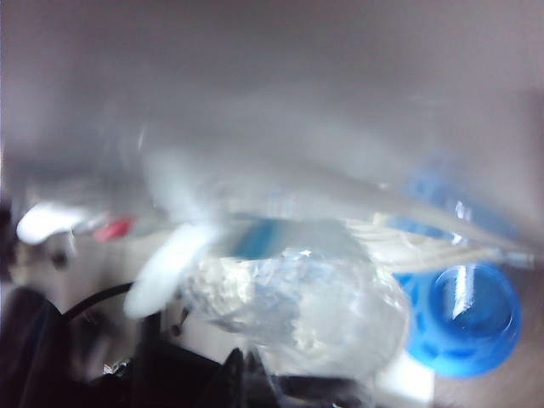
Depth of the spot at (197, 99) from the viewer? In centimeters, please. -> 23.1 cm.
Find the depth of the spot at (289, 41). In centimeters, please. -> 19.8 cm.
Which object has the greater depth, the spot at (277, 60) or the spot at (167, 103)? -> The spot at (167, 103).
Depth of the spot at (293, 55) from the viewer? In centimeters, please. -> 19.5 cm.
From where this photo was taken, how far away is the spot at (263, 66)? In centimeters, please. -> 20.5 cm.
